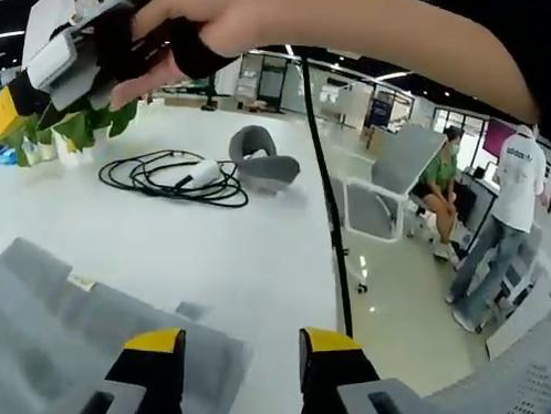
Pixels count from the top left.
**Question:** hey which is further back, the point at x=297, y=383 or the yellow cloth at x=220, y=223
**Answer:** I don't see any yellow cloth in this image.

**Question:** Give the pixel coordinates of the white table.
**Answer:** x=238, y=254

